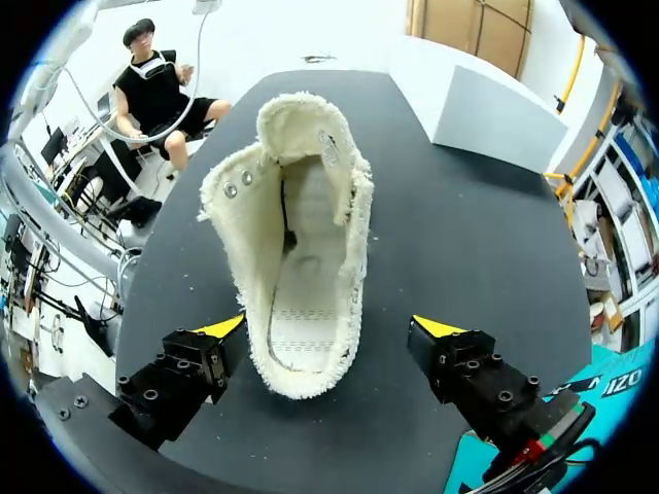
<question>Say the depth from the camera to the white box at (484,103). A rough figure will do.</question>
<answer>20 cm</answer>
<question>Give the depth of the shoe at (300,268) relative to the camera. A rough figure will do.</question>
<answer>18 cm</answer>
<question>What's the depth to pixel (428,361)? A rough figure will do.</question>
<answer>8 cm</answer>
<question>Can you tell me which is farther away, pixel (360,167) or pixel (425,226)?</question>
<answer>Pixel (425,226)</answer>
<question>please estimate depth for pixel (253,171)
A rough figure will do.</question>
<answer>14 cm</answer>
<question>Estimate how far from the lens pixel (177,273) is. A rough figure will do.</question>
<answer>19 cm</answer>
